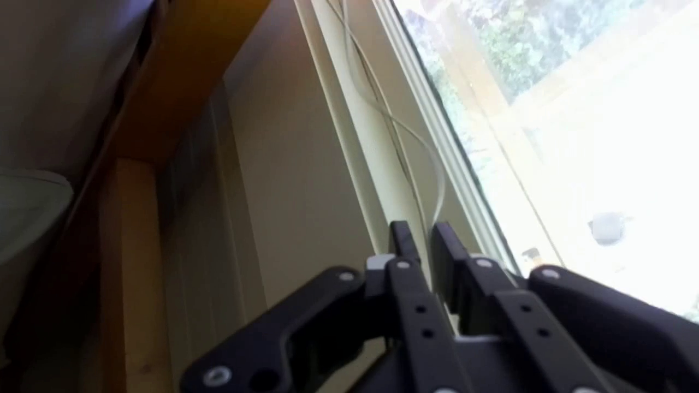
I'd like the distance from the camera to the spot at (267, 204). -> About 397 mm
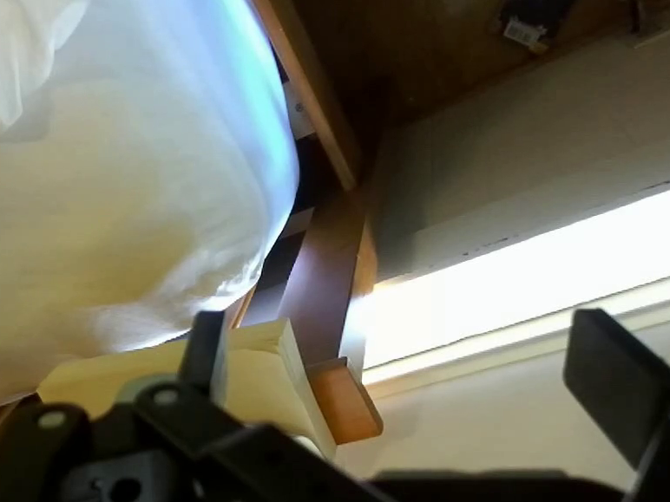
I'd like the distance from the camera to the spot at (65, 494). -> About 94 mm
